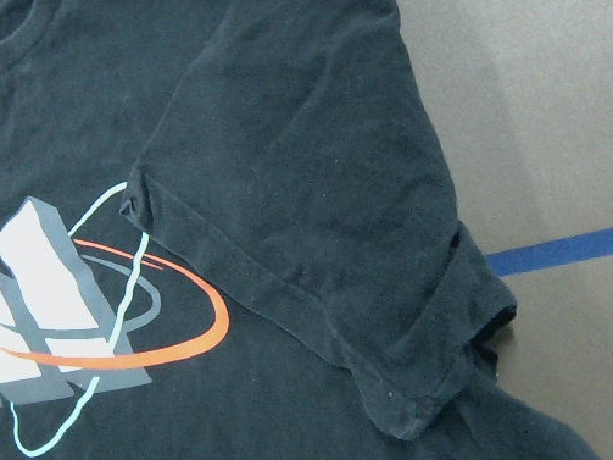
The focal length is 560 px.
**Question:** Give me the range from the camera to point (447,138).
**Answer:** 23.6 cm

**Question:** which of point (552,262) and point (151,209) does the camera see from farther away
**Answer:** point (151,209)

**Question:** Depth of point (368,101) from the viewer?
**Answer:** 22.8 cm

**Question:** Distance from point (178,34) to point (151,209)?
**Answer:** 8.9 cm

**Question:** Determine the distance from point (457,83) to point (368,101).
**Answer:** 4.0 cm

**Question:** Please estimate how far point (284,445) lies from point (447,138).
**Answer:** 15.4 cm

